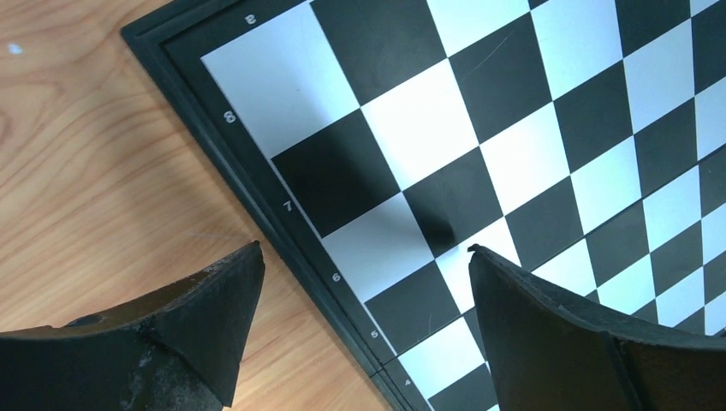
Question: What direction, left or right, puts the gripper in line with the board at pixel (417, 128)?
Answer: It's right for the board at pixel (417, 128).

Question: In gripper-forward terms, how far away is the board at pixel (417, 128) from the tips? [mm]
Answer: Estimated 27 millimetres.

